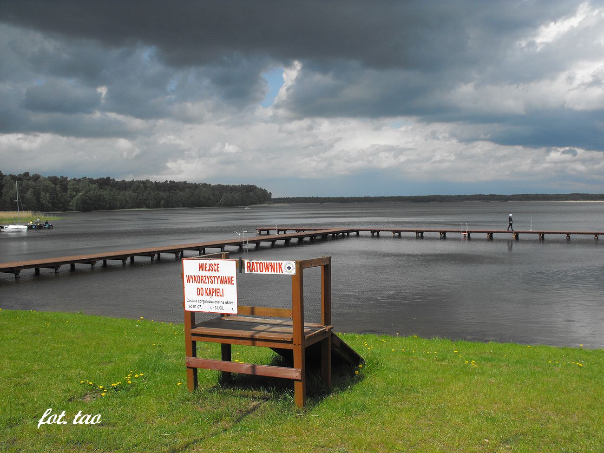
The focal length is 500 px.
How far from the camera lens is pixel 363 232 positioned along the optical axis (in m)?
69.2

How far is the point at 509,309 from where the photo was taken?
19.0 metres

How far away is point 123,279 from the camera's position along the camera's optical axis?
2892cm

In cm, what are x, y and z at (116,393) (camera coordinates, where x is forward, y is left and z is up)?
(698, 261, -235)

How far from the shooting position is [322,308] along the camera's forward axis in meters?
7.57

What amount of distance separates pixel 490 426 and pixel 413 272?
24.3 m

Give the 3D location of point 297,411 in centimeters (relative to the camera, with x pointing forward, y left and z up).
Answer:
(630, 6, -235)

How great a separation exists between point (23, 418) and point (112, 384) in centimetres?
136

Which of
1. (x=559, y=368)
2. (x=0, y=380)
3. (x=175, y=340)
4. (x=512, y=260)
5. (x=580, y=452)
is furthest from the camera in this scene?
(x=512, y=260)

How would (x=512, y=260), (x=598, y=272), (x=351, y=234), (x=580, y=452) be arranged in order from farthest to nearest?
(x=351, y=234), (x=512, y=260), (x=598, y=272), (x=580, y=452)

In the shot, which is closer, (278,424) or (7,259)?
(278,424)

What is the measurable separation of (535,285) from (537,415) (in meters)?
20.9

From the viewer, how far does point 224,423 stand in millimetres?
6012

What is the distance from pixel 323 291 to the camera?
7406 millimetres

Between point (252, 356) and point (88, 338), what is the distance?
13.0 feet

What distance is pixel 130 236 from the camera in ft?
238

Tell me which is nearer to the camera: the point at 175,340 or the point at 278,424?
the point at 278,424

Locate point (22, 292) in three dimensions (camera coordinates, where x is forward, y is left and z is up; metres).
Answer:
(24.34, 13.73, -3.26)

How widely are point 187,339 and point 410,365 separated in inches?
157

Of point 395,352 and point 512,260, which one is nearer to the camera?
point 395,352

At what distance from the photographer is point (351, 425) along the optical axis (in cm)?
589

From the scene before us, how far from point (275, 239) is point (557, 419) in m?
48.9

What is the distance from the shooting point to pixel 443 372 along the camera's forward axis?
8234 millimetres
